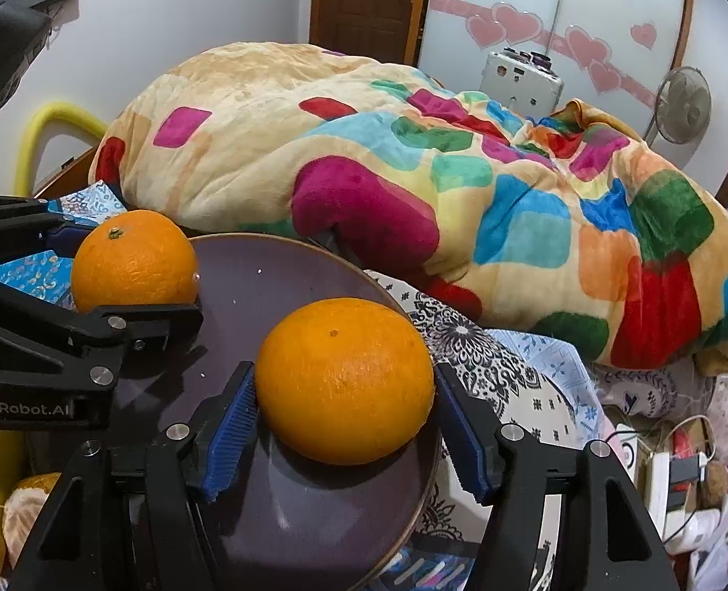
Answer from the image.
> How far do you reckon point (131,361) is from point (99,382)? Measure in centimetres. Format: JSON
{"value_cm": 8.5}
> How far do you reckon point (369,42) is from point (511,310)? Measure in centimetres. Format: JSON
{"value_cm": 244.7}
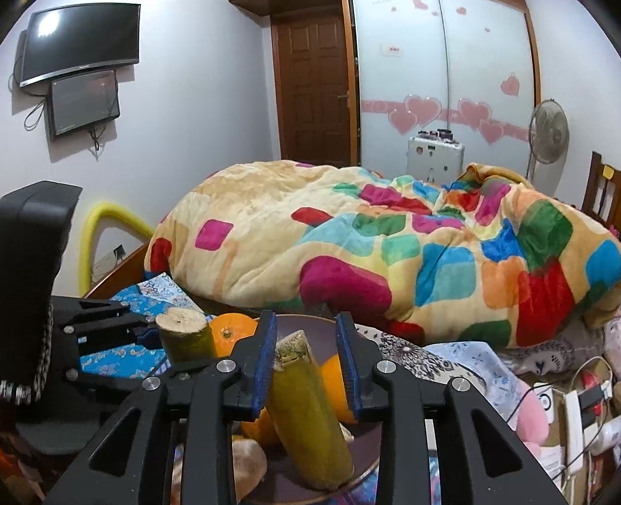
> How far do you reckon point (304,122) is from point (406,329)? Measure in centimetres. Format: JSON
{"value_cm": 252.9}
> How far do you reckon point (437,239) is from point (391,123)? Measure in centimetres. Format: JSON
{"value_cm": 156.6}
